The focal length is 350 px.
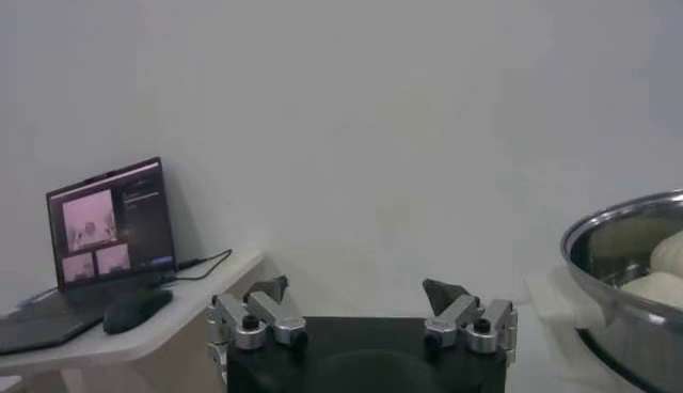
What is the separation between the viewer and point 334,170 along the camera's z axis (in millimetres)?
703

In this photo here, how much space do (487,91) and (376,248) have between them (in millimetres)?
354

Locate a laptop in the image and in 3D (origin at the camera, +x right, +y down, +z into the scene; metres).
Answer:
(101, 236), at (-0.566, 0.090, 0.816)

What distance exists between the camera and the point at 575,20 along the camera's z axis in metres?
0.56

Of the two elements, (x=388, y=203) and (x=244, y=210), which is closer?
(x=388, y=203)

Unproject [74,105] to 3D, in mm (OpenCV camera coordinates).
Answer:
(-648, -223, 837)

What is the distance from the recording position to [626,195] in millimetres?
583

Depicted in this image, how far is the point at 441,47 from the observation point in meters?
0.62

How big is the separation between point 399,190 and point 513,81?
27.3 cm

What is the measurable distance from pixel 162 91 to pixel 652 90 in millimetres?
921

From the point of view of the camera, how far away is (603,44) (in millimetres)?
559

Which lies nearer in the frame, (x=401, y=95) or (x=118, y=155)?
(x=401, y=95)

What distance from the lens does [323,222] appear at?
0.72 meters

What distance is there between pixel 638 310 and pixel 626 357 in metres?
0.05

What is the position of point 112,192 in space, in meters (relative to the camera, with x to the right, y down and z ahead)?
(-0.533, -0.012, 0.805)

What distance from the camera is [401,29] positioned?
2.074ft

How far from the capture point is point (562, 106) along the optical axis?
23.09 inches

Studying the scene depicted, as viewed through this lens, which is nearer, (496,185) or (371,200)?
(496,185)
